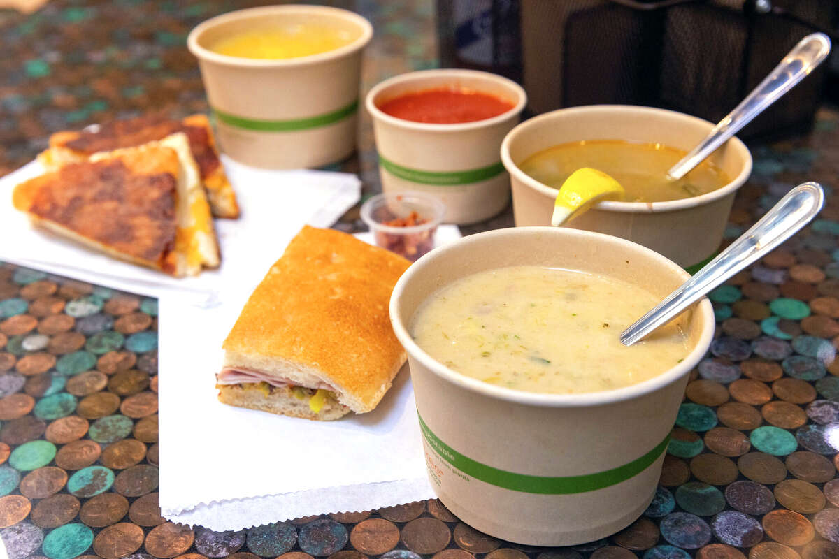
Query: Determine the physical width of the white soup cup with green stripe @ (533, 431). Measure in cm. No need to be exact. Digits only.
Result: 12
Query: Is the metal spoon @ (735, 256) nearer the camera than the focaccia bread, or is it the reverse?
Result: metal spoon
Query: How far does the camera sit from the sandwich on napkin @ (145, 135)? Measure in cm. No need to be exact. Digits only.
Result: 73
